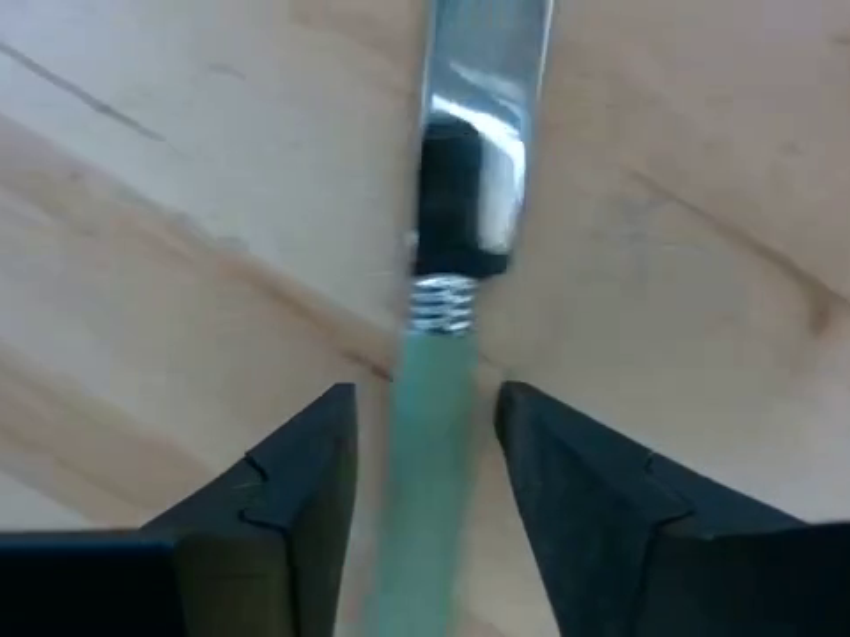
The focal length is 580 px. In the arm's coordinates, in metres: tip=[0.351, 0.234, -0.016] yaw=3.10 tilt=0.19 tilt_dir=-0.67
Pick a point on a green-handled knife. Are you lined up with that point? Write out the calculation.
Green-handled knife: at (436, 441)
Where the gripper would land: (446, 414)
Offset right in the image ~ 0.000 m
Offset up in the image ~ 0.001 m
Image right, in the arm's axes = (cos(yaw), sin(yaw)) = (cos(3.10), sin(3.10)) = (-0.999, 0.042)
Image up, in the arm's axes = (-sin(yaw), cos(yaw)) = (-0.042, -0.999)
Move = offset right * image right + offset up * image up = 0.000 * (-0.999, 0.042) + 0.001 * (-0.042, -0.999) = (0.000, -0.001) m
Target = tip + move = (0.351, 0.234) + (0.000, -0.001) = (0.351, 0.233) m
Distance to move = sqrt(0.000**2 + (-0.001)**2) = 0.001 m
Lined up (within 0.02 m)? 0.001 < 0.02, so yes
